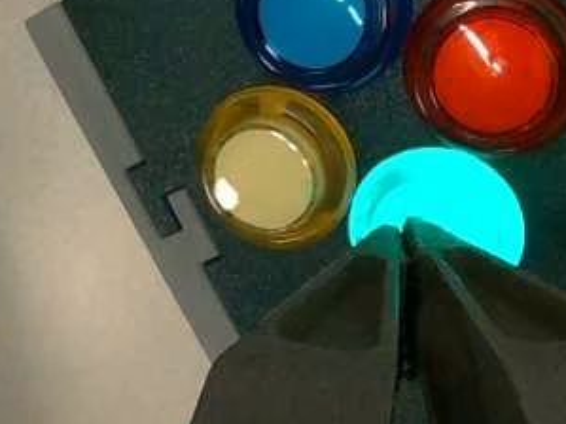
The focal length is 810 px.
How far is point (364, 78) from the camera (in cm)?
15.0
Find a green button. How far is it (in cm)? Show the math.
Position in the image: (438, 197)
Opposite edges: (356, 189), (522, 211)
Size in pixels = √((522 - 356)² + (211 - 189)²) = 167 px
Real size ≈ 3.1 cm
Distance from the camera = focal length · real size / size in pixels = 810 · 3.1 / 167 = 15.0 cm
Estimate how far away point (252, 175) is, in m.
0.15
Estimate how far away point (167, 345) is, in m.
0.28
